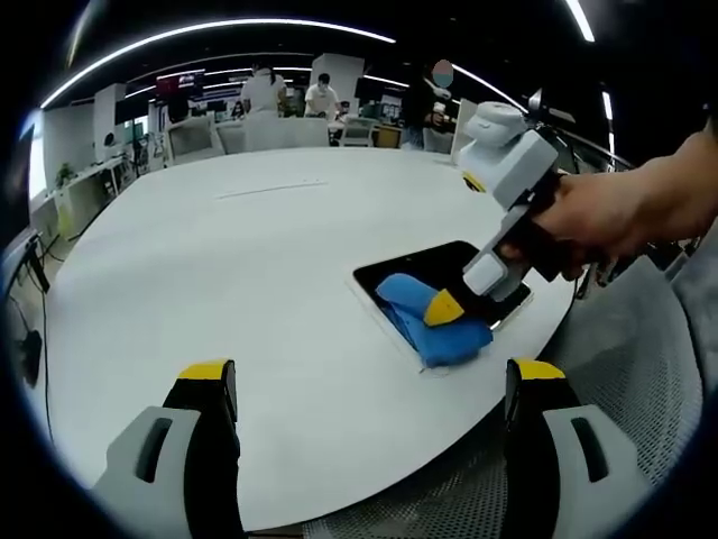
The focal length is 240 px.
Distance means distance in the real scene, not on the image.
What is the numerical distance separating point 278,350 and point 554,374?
8.65 inches

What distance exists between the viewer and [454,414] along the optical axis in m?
0.166

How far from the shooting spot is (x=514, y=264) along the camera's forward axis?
144 mm

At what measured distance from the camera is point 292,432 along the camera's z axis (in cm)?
14.4

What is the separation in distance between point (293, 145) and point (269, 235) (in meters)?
0.953

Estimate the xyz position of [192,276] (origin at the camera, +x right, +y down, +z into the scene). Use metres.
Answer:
(-0.254, 0.018, 0.279)

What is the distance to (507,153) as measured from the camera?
13.4cm

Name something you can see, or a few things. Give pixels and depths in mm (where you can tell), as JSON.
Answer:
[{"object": "tabletop", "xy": [224, 258], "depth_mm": 323}, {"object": "mirror", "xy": [450, 271]}, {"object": "large round white table", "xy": [258, 258], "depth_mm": 332}]

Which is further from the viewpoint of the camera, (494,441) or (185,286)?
(185,286)

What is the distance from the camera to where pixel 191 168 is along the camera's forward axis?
85.3 cm

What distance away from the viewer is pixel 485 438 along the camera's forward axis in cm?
14.4

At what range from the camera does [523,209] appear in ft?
0.437

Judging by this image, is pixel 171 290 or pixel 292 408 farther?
pixel 171 290

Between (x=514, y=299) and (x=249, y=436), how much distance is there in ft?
1.175

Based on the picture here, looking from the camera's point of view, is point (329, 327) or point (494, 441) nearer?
point (494, 441)

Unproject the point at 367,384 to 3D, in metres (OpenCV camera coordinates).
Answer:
(0.001, 0.105, 0.191)

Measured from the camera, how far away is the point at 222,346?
0.655 feet

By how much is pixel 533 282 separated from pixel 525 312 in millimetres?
102
